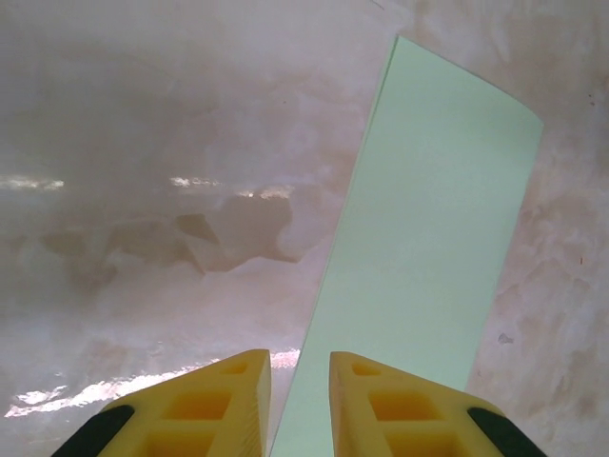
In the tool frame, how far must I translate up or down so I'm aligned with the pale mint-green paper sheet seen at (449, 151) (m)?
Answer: 0.032 up
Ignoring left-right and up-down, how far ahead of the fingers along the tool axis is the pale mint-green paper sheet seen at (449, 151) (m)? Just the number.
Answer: 0.093
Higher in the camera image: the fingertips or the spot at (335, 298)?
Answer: the spot at (335, 298)
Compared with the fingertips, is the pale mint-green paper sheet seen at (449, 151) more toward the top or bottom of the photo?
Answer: top
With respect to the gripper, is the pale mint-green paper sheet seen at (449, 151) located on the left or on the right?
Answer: right
